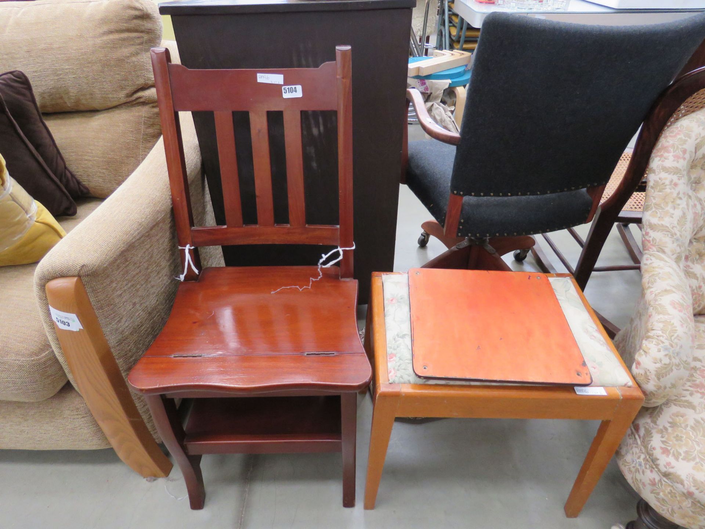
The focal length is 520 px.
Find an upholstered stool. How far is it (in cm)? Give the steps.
Position in the image: (495, 397)
Opposite edges: (375, 367), (639, 405)
Span in the image = √((639 − 375)² + (405 − 367)²) = 267 px
Real span ≈ 46.8 cm
Depth = focal length × real span ÷ span in the image = 520 × 46.8 ÷ 267 = 91.1 cm
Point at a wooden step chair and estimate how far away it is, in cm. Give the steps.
Position in the image: (255, 315)
Opposite edges: (202, 505), (259, 71)
Span in the image = √((259 − 202)² + (505 − 71)²) = 438 px
Real span ≈ 82.2 cm
Depth = focal length × real span ÷ span in the image = 520 × 82.2 ÷ 438 = 97.6 cm
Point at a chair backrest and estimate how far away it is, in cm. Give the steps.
Position in the image: (257, 105)
Opposite edges: (166, 50), (342, 276)
Span in the image = √((342 − 166)² + (276 − 50)²) = 286 px
Real span ≈ 54.1 cm
Depth = focal length × real span ÷ span in the image = 520 × 54.1 ÷ 286 = 98.4 cm
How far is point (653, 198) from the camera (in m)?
1.013
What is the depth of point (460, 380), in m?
0.871
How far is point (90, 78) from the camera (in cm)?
124.9
